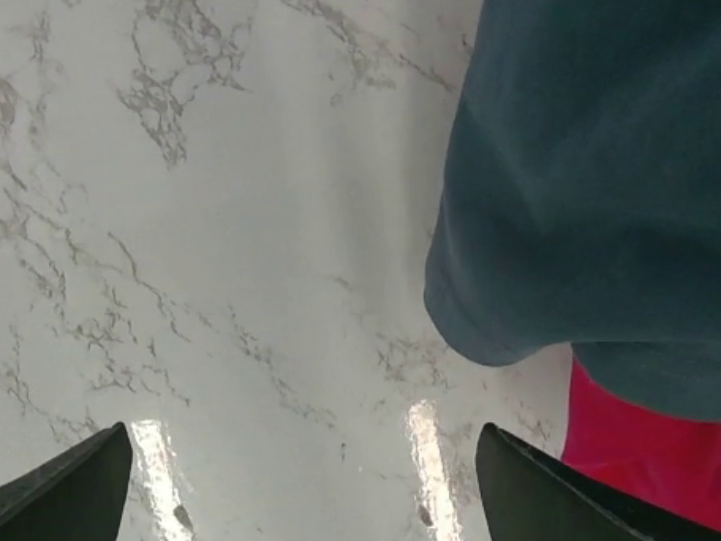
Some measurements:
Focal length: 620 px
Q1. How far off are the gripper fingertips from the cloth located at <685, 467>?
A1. Looks like 6 inches.

